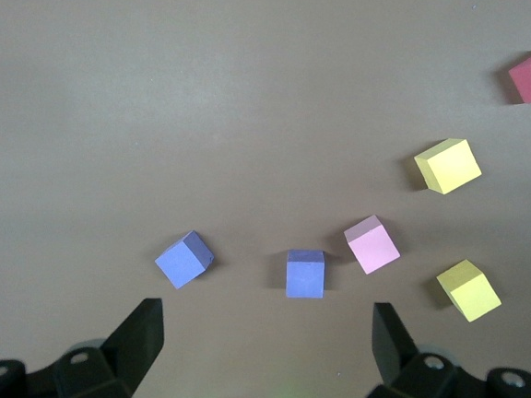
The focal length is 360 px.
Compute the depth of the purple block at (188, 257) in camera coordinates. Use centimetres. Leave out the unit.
56.1
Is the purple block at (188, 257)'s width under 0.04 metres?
no
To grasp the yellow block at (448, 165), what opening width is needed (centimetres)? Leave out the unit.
7.5
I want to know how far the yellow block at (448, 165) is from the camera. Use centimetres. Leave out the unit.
52.5
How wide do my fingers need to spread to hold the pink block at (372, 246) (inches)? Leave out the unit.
2.3
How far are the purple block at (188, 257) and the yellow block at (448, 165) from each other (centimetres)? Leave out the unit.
42.0
